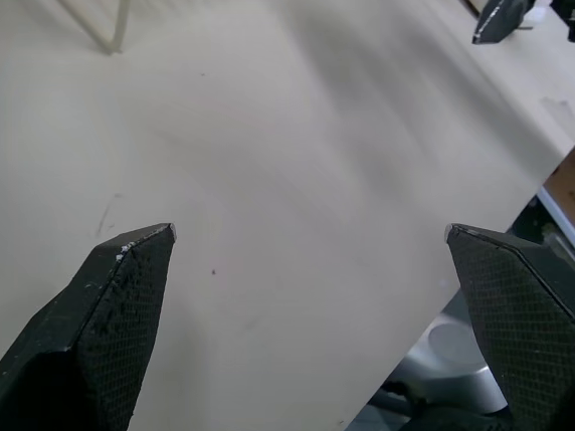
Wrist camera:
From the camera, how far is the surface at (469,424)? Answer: About 0.295 meters from the camera.
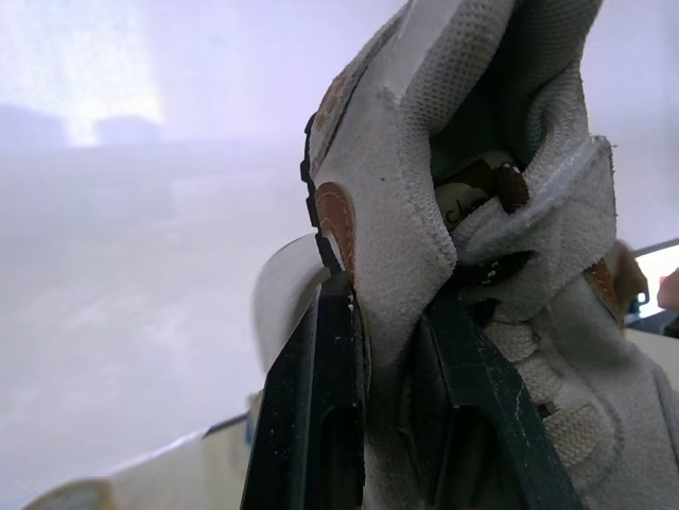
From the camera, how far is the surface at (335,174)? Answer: About 0.086 meters from the camera.
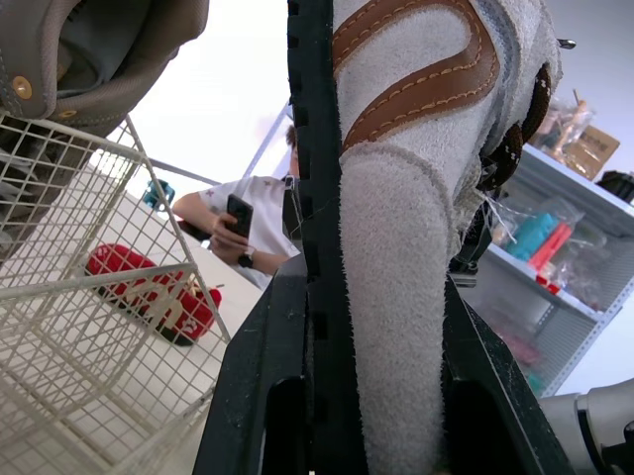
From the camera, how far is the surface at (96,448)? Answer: About 0.260 meters from the camera.
